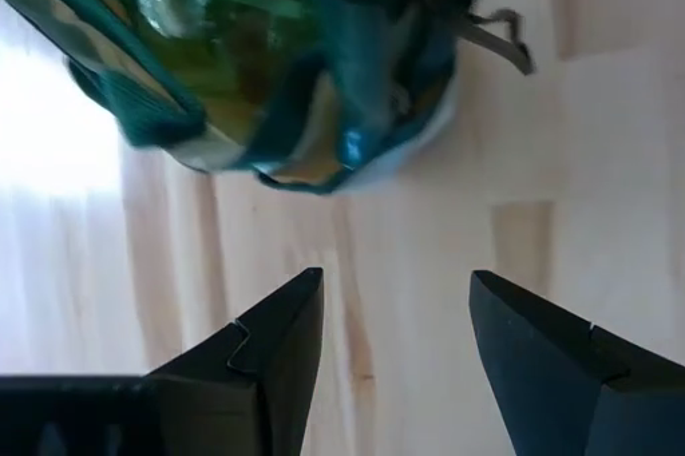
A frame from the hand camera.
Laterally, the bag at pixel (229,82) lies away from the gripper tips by 5.6cm to the left.
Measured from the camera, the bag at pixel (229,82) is 15.4cm away.
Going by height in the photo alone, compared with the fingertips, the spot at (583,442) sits lower.
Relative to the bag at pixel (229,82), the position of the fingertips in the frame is lower.
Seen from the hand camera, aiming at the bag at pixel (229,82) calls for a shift up.
